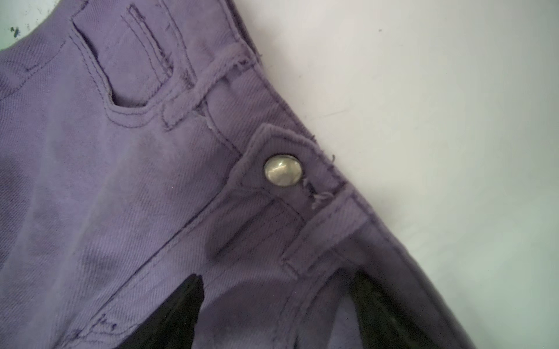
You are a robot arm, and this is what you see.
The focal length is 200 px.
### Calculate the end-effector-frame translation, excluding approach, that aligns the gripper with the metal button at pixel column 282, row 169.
right by 2 mm and up by 49 mm

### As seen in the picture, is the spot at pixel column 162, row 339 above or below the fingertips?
below

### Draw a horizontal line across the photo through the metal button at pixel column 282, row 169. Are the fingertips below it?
yes

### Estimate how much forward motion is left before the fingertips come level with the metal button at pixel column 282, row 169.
17 mm

